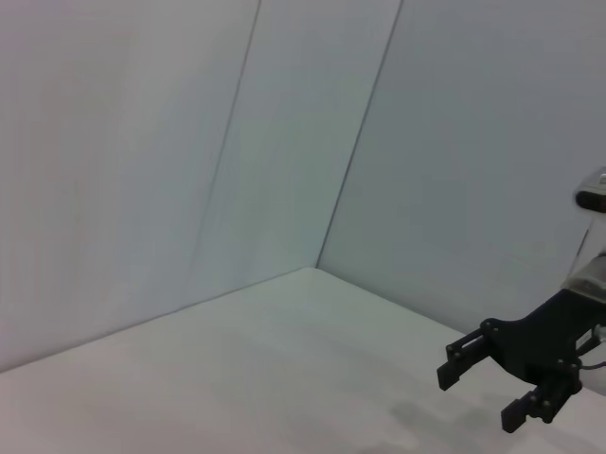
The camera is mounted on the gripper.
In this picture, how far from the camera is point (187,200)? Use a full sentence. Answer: Measured from the camera, point (187,200) is 622 mm away.
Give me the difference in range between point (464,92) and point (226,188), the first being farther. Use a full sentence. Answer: The additional distance from the camera to point (464,92), beyond point (226,188), is 216 mm.
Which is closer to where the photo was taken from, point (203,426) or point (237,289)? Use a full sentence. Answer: Point (203,426) and point (237,289) differ in depth, and the closer of them is point (203,426).
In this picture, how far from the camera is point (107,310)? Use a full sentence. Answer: The camera is separated from point (107,310) by 584 mm.
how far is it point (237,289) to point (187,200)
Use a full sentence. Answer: Point (237,289) and point (187,200) are 228 mm apart.
